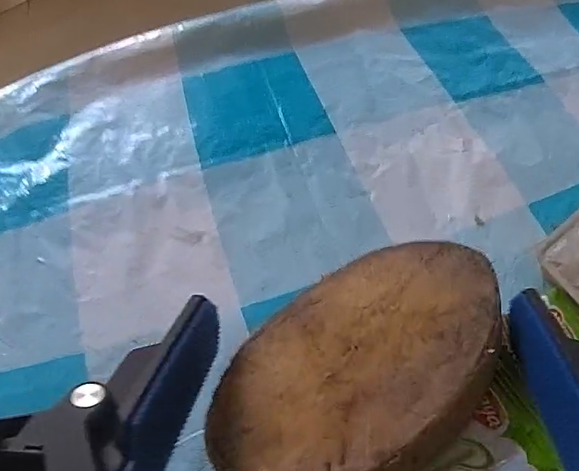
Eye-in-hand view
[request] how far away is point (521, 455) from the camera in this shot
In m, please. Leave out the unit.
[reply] 0.093
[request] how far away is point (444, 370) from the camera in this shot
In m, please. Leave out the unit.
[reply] 0.097
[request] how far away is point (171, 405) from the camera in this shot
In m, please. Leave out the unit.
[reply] 0.091
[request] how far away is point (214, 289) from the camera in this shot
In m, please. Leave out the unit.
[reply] 0.152
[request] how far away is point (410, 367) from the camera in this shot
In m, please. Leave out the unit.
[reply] 0.100
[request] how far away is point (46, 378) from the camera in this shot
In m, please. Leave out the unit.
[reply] 0.139
